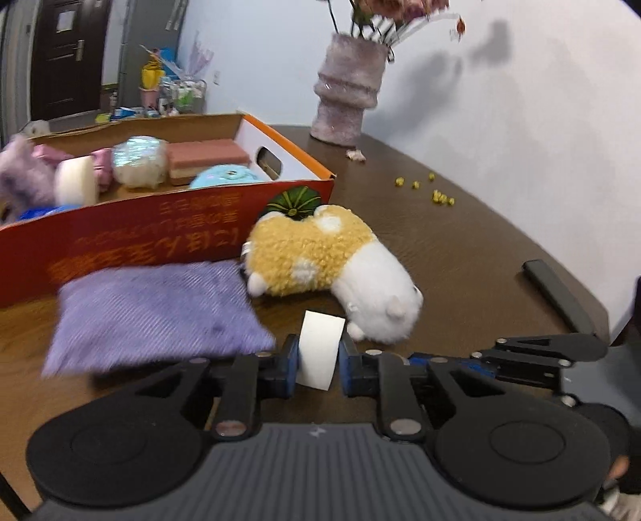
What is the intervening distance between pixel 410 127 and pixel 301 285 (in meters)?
0.648

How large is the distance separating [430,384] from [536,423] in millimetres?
40

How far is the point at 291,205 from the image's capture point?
0.239m

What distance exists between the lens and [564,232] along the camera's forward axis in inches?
18.04

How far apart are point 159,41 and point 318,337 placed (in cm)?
303.4

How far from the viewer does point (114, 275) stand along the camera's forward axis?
156 millimetres

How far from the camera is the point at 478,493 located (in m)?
0.036

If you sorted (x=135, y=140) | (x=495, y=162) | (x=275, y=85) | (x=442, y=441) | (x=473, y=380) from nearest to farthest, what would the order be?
(x=442, y=441) → (x=473, y=380) → (x=135, y=140) → (x=495, y=162) → (x=275, y=85)

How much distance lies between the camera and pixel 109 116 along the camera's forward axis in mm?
2187

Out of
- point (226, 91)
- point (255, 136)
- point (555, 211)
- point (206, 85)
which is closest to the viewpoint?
point (255, 136)

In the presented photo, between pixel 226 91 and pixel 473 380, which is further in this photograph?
pixel 226 91

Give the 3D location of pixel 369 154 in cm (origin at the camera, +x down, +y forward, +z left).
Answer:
(-24.4, 60.8, -10.7)

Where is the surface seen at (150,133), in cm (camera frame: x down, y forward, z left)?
(-17.4, 31.6, 22.0)

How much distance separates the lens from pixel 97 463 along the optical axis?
1.45 inches

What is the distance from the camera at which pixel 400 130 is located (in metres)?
0.706

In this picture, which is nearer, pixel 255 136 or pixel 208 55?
pixel 255 136

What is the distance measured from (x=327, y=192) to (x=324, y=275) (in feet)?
0.268

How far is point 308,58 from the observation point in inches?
35.58

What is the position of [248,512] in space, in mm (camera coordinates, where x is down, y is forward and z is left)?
(40, 36, 12)

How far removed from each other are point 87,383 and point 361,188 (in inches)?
16.26

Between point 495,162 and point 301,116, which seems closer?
point 495,162

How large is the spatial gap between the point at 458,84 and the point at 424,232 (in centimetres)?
44.8

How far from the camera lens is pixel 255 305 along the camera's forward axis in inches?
8.46
